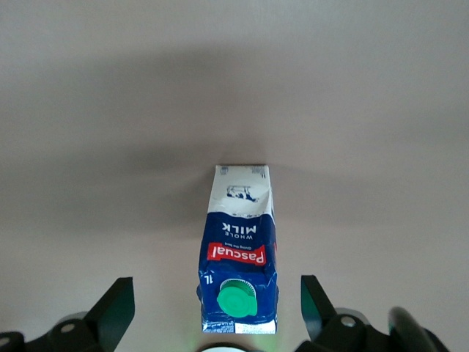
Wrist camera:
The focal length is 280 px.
At what distance from the camera does the green-capped carton seen at (238, 250) appear in centimetres?

26.7cm

Relative to the gripper, is the green-capped carton seen at (238, 250) on the left?

no

